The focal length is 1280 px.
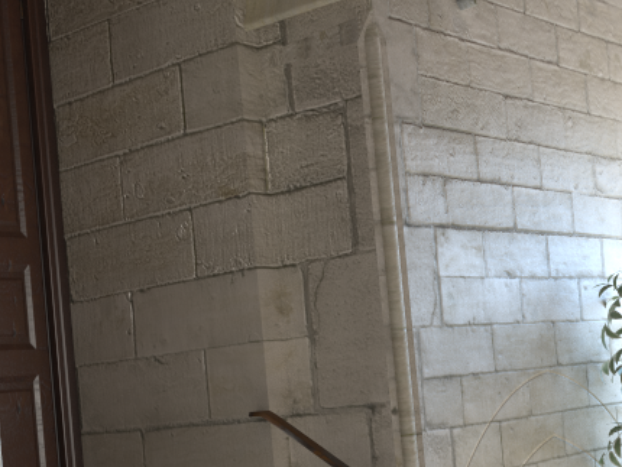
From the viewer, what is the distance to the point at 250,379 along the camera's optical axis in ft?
11.4

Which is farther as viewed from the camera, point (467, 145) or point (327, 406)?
point (467, 145)

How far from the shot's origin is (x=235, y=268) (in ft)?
11.5

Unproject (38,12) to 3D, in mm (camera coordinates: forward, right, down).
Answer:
(4031, -848, -684)

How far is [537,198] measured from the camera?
12.9ft

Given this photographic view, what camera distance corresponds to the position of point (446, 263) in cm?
348

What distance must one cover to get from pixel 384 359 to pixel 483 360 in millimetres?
393

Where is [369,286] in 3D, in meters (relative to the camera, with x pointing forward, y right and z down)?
(3.34, 0.15, 0.14)

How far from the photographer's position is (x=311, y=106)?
349 cm

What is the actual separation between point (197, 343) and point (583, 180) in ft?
4.64

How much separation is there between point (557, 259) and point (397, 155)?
0.86 metres

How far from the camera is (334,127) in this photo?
343 centimetres

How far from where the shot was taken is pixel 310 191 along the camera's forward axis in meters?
3.48

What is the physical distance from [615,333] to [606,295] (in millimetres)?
205

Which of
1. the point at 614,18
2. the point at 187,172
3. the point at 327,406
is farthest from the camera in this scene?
the point at 614,18

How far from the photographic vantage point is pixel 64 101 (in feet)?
13.1

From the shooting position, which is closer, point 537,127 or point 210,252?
point 210,252

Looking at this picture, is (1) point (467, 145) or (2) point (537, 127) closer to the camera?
(1) point (467, 145)

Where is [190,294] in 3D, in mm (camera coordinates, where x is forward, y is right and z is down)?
(3623, -343, 172)

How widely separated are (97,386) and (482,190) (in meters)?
1.29

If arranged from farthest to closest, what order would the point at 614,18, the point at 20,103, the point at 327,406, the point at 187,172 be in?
the point at 614,18 → the point at 20,103 → the point at 187,172 → the point at 327,406

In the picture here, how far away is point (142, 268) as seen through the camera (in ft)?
12.3

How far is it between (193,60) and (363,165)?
24.6 inches
